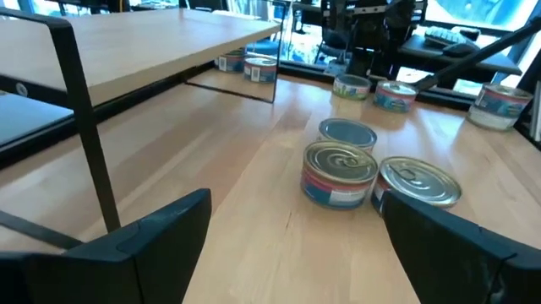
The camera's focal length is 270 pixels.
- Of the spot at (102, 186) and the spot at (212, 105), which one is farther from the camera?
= spot at (212, 105)
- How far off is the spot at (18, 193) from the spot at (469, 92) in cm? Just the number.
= 89
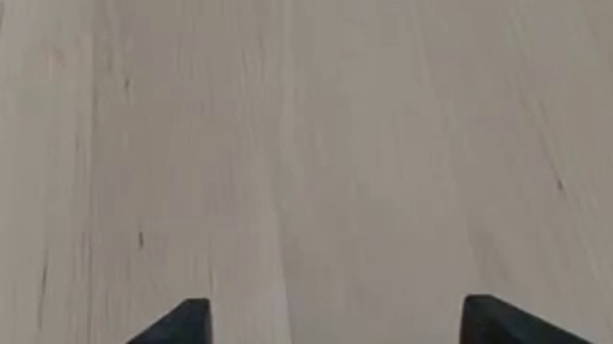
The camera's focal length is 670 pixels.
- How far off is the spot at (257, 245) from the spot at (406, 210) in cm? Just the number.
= 4
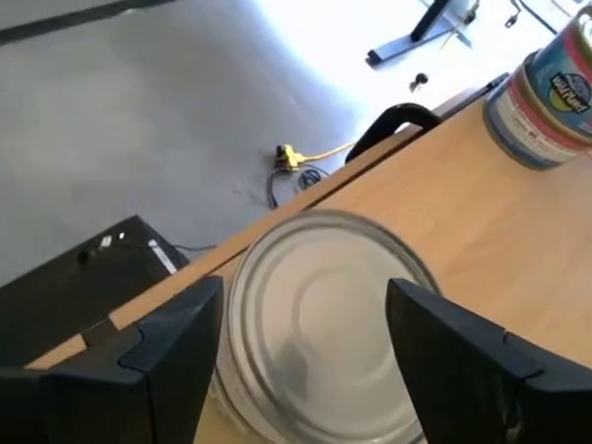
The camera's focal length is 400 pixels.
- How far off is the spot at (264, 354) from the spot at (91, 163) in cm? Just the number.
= 133
